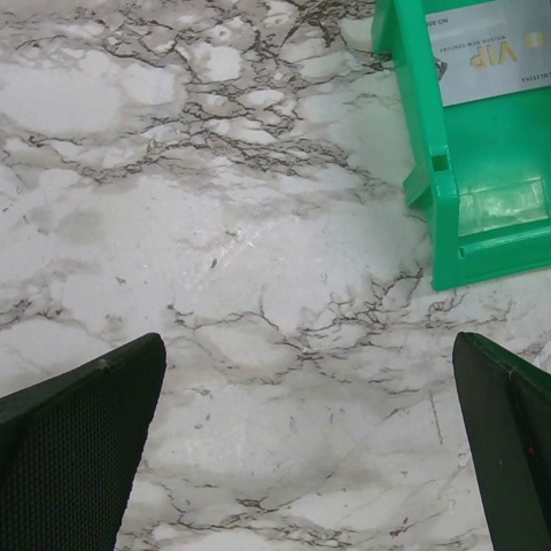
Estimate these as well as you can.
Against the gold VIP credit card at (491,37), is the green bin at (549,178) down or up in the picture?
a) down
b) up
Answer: a)
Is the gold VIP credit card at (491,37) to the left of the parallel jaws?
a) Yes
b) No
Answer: b)
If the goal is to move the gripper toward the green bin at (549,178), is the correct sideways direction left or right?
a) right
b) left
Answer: a)
